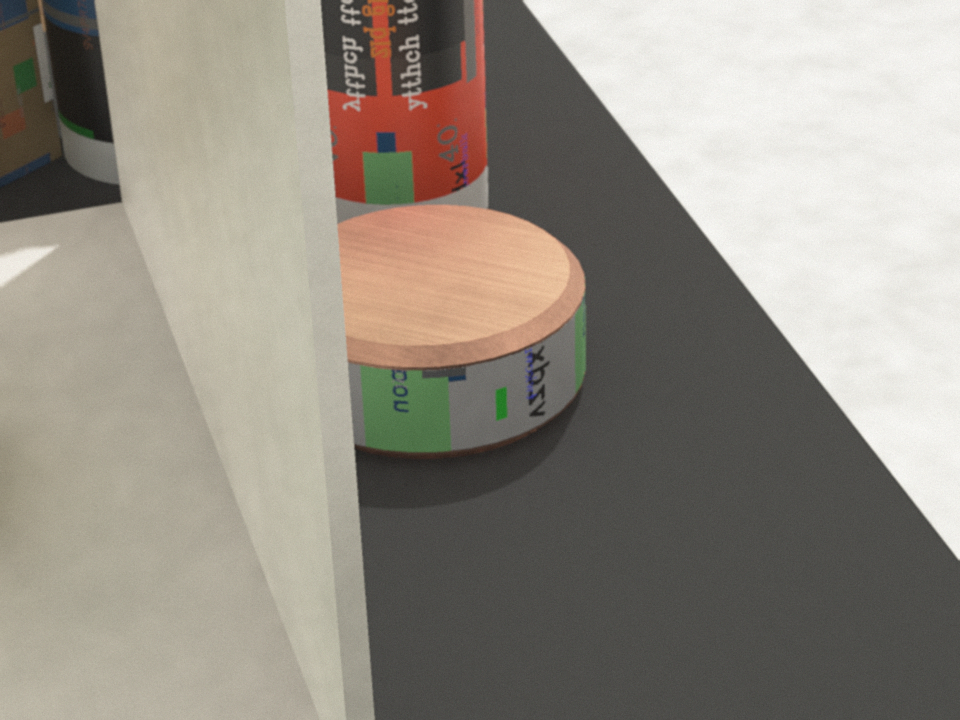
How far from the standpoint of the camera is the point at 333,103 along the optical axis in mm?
616

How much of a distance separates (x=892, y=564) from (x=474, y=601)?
0.333ft

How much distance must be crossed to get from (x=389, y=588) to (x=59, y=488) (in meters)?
0.09

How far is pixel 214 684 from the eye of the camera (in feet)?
1.49

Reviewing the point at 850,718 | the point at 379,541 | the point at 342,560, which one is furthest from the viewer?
the point at 379,541

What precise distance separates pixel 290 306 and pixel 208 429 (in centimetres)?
17.0

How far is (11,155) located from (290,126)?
35.7 centimetres

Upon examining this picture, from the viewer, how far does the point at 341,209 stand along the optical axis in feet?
2.08

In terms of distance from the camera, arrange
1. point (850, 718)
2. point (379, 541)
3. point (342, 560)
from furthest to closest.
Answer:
point (379, 541) → point (850, 718) → point (342, 560)

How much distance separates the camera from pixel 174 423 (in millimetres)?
546

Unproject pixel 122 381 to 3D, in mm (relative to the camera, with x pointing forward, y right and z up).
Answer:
(564, -99, -6)

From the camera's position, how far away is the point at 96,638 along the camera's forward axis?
47.0 centimetres

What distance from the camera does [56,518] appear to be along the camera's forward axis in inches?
20.10

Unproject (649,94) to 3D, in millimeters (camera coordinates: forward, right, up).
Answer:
(2239, 185, 290)

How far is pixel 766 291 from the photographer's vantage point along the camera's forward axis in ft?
6.13

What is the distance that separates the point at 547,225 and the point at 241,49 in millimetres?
277

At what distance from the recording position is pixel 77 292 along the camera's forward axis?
1.992 feet

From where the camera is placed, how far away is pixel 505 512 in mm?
517

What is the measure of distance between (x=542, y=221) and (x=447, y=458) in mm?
134

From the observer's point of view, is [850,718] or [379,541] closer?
[850,718]

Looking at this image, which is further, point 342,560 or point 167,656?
point 167,656

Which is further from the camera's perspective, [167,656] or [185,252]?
[185,252]

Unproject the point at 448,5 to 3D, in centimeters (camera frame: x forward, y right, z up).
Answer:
(60.2, -0.9, 10.4)
